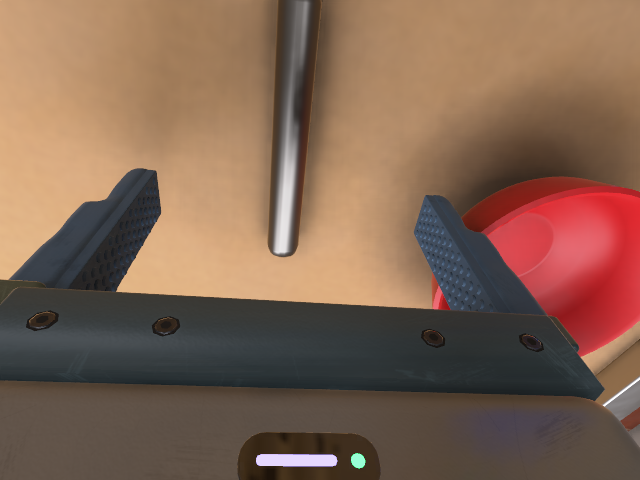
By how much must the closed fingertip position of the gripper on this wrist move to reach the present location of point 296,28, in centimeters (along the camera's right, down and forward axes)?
(0.3, -6.0, -2.7)

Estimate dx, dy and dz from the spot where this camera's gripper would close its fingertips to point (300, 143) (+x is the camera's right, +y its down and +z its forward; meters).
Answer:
(0.003, -0.025, -0.003)

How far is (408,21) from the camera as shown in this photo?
151 mm

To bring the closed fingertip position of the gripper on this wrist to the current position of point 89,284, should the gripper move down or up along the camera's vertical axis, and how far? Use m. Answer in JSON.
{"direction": "down", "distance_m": 0.027}

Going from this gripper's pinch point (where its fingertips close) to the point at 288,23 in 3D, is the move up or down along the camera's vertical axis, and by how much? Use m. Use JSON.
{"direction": "up", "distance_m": 0.061}

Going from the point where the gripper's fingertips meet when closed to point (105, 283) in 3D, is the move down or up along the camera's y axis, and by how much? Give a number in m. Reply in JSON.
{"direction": "down", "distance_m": 0.028}

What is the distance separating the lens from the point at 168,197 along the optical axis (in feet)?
0.613

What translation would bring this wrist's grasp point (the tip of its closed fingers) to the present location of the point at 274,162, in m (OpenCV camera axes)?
(-0.009, -0.018, 0.003)

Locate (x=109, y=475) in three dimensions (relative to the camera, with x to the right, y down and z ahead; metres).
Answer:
(-0.026, 0.029, 0.047)

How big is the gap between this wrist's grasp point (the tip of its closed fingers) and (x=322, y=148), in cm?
3.3

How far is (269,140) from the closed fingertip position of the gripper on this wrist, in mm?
34

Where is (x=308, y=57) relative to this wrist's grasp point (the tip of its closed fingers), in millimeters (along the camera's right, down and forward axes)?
(7, -53, -21)

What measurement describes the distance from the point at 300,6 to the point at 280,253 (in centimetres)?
10.6

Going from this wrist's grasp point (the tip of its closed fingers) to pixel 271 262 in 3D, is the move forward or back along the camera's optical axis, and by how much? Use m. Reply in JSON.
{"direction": "forward", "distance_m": 0.050}

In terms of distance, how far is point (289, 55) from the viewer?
0.462 ft

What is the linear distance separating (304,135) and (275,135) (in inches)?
0.48

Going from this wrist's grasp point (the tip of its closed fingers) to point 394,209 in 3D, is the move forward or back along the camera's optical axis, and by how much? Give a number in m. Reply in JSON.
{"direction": "forward", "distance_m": 0.035}

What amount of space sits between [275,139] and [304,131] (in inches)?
0.50

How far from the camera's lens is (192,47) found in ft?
0.497

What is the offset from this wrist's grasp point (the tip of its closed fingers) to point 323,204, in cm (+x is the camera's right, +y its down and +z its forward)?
(1.3, -0.2, 3.1)
